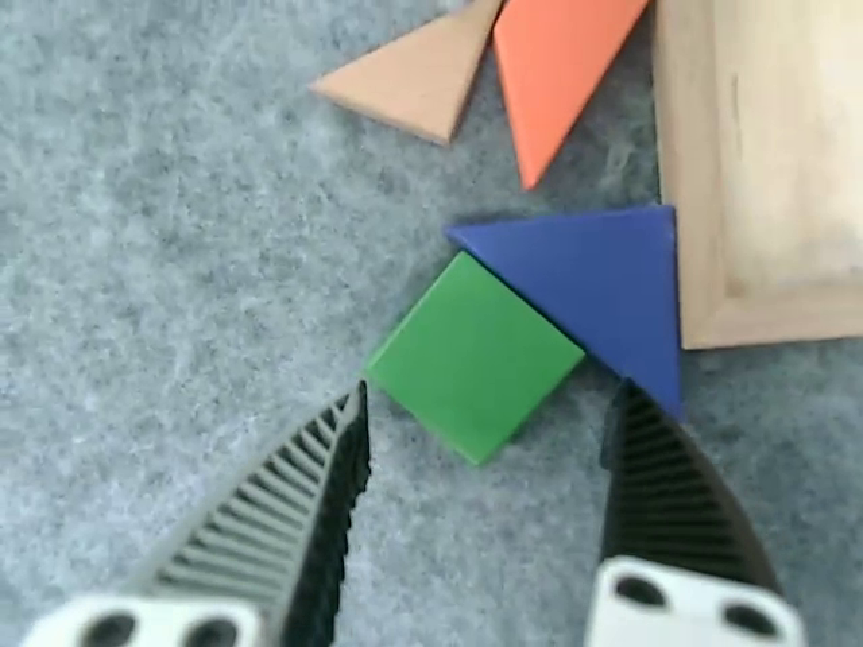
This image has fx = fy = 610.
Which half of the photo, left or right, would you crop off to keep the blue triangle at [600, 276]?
Left
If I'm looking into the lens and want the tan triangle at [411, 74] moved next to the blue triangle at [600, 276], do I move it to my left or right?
Left
